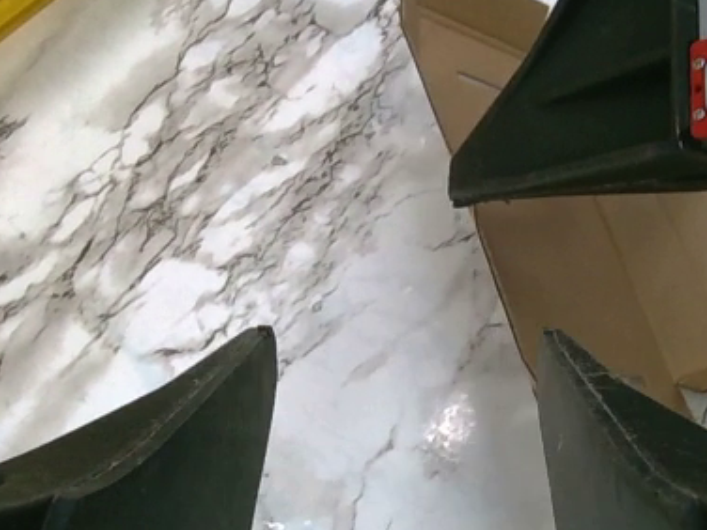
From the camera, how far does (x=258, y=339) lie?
0.467 feet

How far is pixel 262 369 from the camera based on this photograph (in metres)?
0.138

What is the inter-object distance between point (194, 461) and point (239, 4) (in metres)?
0.300

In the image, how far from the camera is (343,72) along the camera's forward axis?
0.335m

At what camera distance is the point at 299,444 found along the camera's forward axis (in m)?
0.264

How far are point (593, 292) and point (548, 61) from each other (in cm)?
9.8

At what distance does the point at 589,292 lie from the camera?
0.253 m

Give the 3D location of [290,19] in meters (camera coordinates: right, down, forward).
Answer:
(-0.029, -0.116, 0.352)

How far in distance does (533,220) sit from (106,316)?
0.166 metres

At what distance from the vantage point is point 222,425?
0.375 ft

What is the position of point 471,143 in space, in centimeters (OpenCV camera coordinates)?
(3.3, -3.4, 20.6)

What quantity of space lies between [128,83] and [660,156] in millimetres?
262

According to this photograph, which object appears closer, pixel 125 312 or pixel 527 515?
pixel 527 515

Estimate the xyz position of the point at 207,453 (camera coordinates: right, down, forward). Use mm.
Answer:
(-20, 27, 107)

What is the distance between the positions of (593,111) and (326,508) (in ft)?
0.519

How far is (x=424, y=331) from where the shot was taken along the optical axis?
0.277 meters

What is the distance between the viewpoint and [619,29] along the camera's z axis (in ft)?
0.557

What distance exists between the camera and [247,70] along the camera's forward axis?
0.341m

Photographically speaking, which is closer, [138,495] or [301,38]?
[138,495]

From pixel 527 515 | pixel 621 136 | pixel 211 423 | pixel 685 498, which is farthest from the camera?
pixel 527 515

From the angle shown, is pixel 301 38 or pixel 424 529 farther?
pixel 301 38

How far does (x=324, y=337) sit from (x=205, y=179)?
8.9 cm

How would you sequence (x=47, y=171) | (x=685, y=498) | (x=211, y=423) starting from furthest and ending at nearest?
(x=47, y=171) → (x=211, y=423) → (x=685, y=498)
